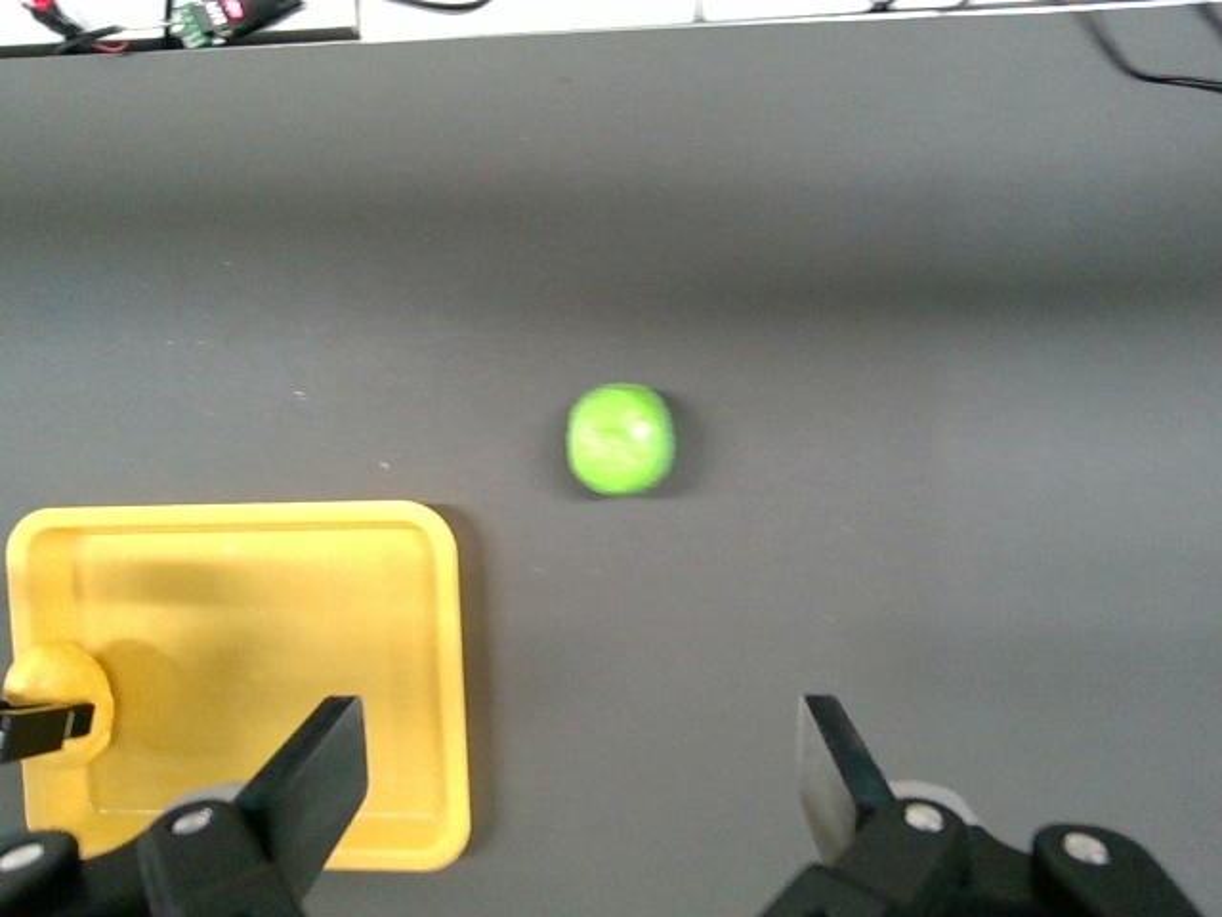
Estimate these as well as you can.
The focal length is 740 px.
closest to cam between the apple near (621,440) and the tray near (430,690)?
The apple is the nearer one.
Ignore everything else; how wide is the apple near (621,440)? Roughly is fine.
roughly 7 cm
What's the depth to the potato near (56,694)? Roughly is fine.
Approximately 50 cm.
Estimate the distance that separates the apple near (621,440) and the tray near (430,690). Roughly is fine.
Estimated: 24 cm.
